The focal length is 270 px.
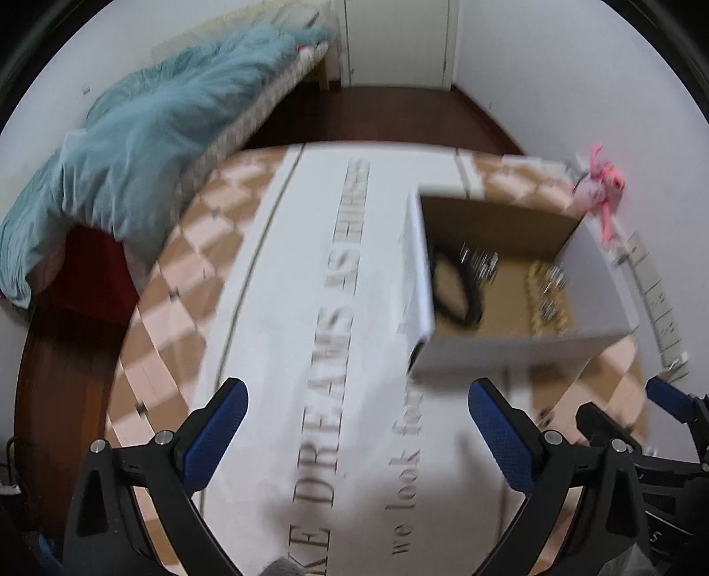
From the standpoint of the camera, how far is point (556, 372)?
0.180 metres

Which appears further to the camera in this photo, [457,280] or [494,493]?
[457,280]

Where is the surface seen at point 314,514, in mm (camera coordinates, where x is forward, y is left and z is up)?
(141, 28, -144)

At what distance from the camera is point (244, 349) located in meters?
0.204

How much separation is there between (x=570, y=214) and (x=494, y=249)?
86 mm

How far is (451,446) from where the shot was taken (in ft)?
0.531

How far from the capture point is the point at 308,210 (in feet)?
0.924

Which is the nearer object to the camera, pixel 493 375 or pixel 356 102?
pixel 493 375

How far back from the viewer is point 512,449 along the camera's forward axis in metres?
0.067

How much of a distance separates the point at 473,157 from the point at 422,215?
225 mm

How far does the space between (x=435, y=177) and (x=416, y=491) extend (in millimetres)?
331

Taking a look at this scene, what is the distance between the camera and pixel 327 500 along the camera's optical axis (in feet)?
0.481

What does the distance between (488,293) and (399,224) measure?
0.362 ft

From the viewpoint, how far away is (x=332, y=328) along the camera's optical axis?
0.694 ft

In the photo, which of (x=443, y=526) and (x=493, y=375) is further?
(x=493, y=375)

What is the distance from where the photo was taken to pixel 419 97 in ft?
5.184

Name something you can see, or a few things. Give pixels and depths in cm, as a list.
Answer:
- box (510, 355): 15.3 cm

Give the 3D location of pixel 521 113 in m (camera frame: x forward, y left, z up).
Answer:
(0.930, -0.829, 0.944)
